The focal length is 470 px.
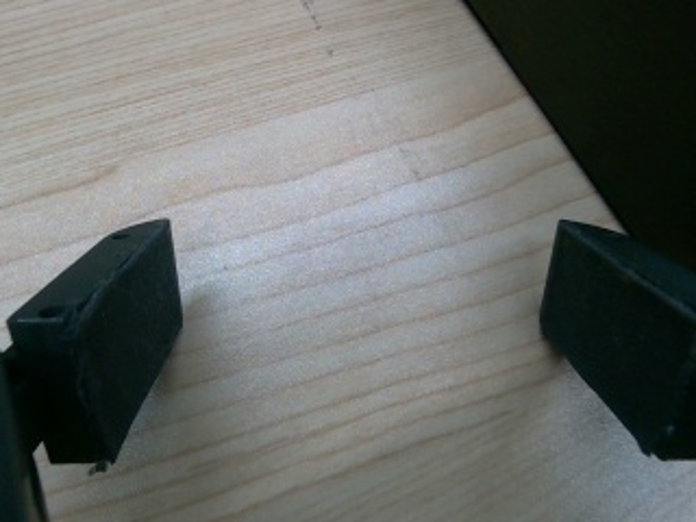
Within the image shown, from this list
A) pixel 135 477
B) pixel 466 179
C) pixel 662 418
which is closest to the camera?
pixel 662 418

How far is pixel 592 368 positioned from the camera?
0.079m

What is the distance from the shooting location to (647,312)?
68 millimetres

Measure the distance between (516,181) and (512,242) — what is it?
0.017m

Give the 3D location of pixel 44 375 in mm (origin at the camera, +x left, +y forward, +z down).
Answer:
(40, 60, 15)

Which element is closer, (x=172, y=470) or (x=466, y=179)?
(x=172, y=470)

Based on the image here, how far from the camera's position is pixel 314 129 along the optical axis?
122mm

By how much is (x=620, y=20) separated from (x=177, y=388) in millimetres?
116

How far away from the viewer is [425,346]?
10.0 centimetres

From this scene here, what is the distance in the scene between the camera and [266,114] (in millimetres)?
124

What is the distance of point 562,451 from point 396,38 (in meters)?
0.114

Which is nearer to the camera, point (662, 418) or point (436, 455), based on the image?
point (662, 418)

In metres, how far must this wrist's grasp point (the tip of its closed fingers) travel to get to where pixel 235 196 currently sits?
0.030

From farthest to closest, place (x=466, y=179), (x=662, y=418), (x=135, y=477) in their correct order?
(x=466, y=179), (x=135, y=477), (x=662, y=418)

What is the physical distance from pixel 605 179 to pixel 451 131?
3.8cm

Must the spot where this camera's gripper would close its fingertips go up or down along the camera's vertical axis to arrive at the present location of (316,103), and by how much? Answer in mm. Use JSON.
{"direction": "up", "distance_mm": 38}

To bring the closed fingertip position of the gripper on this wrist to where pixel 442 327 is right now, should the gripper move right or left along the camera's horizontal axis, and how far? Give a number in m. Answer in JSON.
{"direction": "right", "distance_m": 0.019}

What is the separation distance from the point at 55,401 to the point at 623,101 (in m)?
0.118

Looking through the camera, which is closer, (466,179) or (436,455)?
(436,455)

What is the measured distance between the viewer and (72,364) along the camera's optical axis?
6.0 cm

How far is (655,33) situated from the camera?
90mm

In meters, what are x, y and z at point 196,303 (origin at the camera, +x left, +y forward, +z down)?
(0.033, 0.101, 0.009)

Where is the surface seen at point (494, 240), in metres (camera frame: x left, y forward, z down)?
(-0.034, 0.111, -0.005)

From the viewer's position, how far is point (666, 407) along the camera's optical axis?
0.213 ft

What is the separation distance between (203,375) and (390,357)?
3.9cm

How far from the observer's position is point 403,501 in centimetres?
8.8

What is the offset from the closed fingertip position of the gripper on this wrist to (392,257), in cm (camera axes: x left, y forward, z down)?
(-0.9, 0.0, 0.4)
